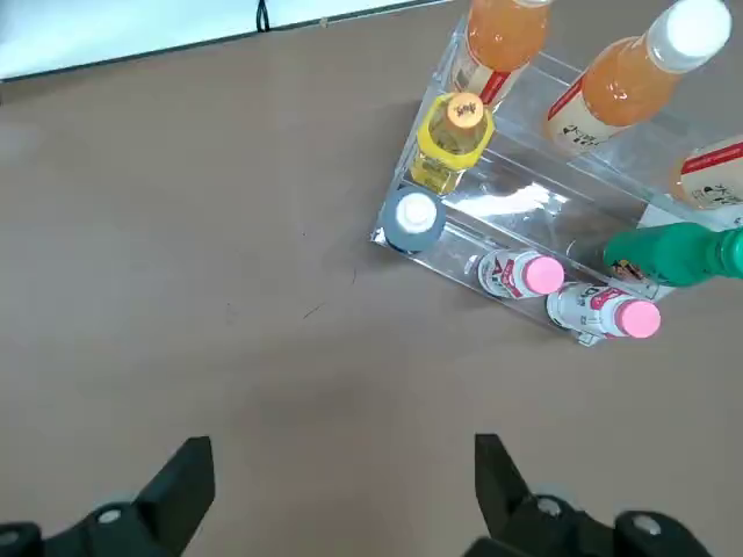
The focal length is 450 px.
Prompt: What three-part shift, in the hand's frame, reaches the green bottle at (x=682, y=254) (cm)? Use signs: + is right and down and forward.
Response: 29.9, -4.8, 27.3

Prompt: Is the small yellow bottle at (x=457, y=128) to the gripper's left or to its right?
Response: right

Prompt: Along the approach direction, how far must the gripper still advance to reach the small yellow bottle at (x=457, y=128) (cm)?
Response: 21.5

